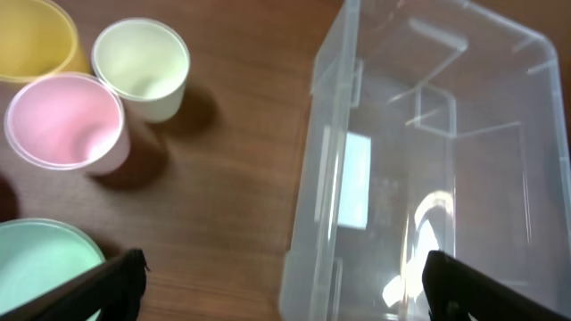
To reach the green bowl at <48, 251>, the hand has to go left.
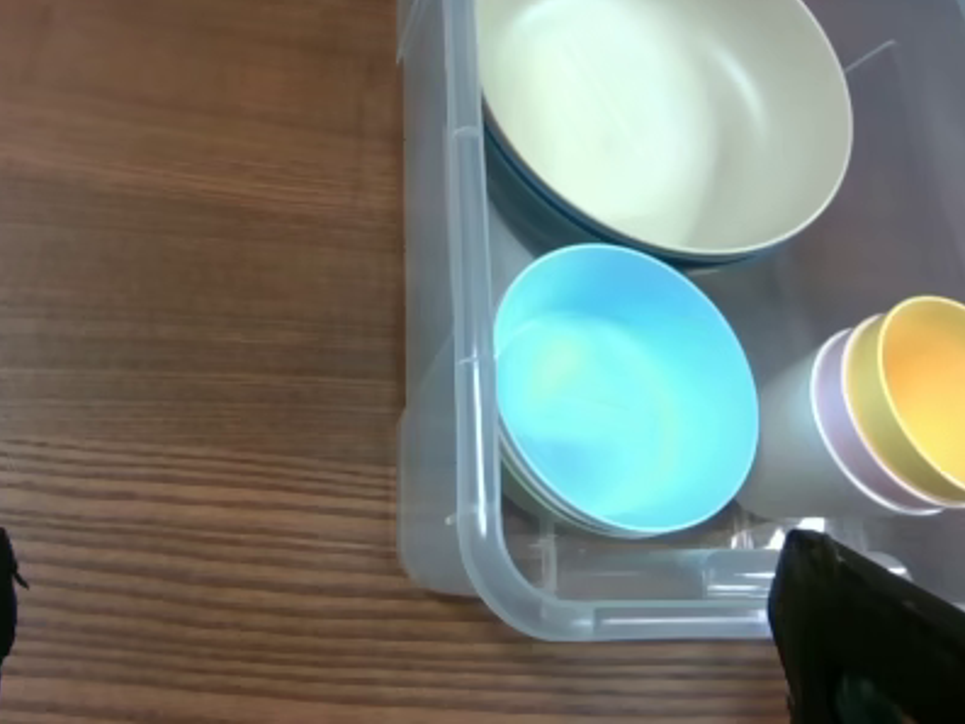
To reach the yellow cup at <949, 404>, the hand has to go right.
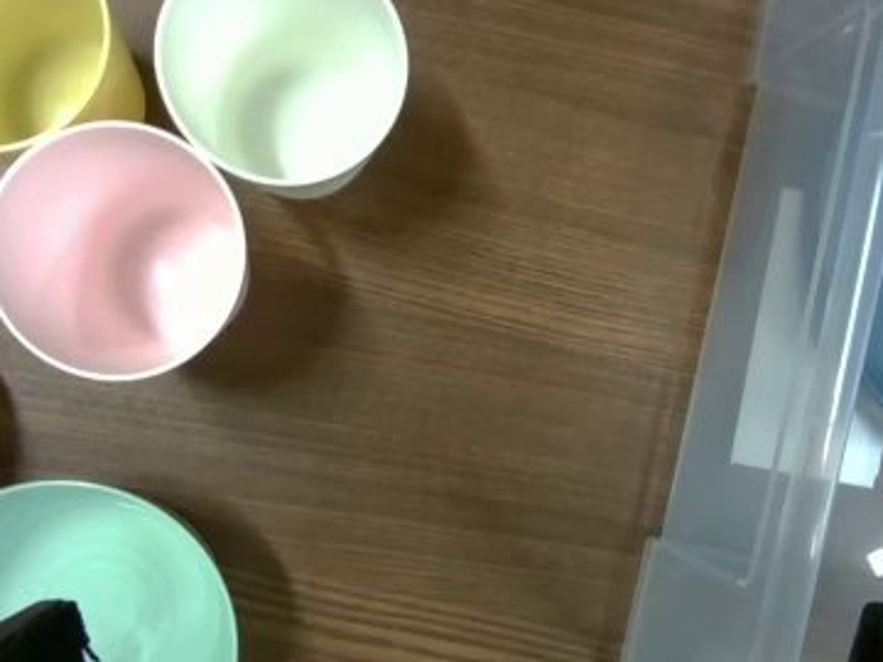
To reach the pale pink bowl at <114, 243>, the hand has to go left.
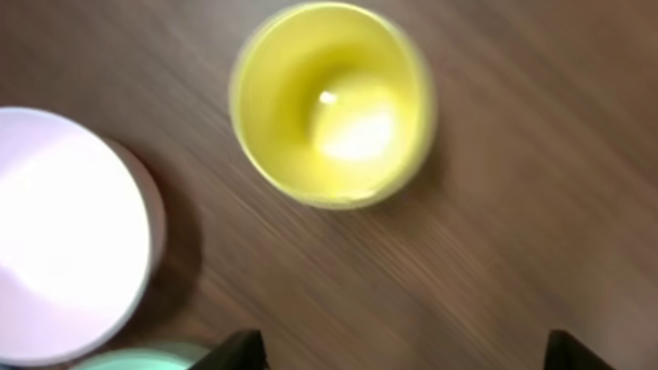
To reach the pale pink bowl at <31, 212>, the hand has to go left.
